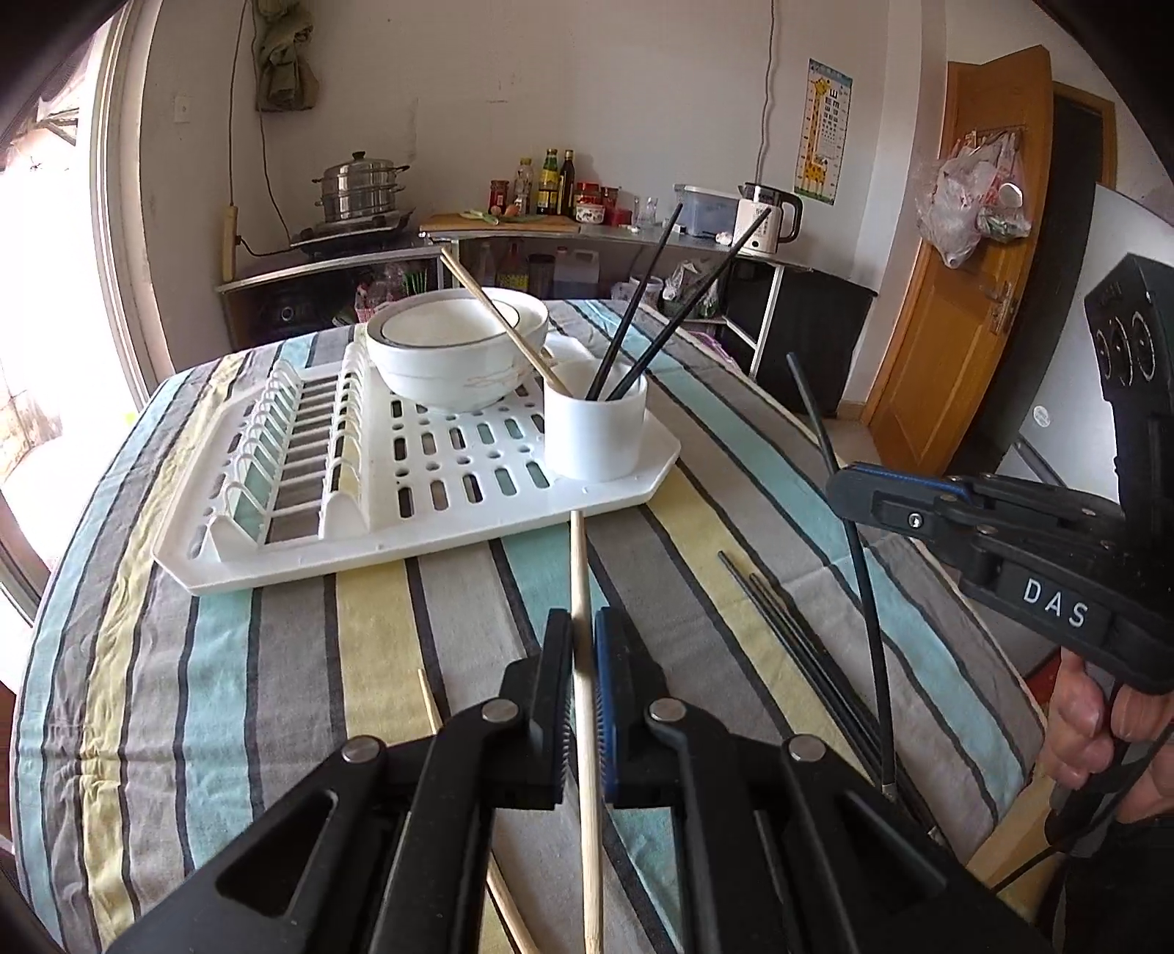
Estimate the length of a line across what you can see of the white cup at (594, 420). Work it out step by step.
Real size ~ 6.3 cm
Opposite edges: (545, 416), (643, 424)
Apparent size = sqrt((643 - 545)**2 + (424 - 416)**2) = 98 px
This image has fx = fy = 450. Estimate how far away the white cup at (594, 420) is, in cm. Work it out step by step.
Distance from the camera = focal length * real size / apparent size = 450 * 6.3 / 98 = 28.9 cm
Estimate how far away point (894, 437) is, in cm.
161.6
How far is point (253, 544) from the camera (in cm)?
22.6
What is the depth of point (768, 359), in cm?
172.7
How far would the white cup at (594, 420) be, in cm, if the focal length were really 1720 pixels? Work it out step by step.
Distance from the camera = focal length * real size / apparent size = 1720 * 6.3 / 98 = 110.6 cm
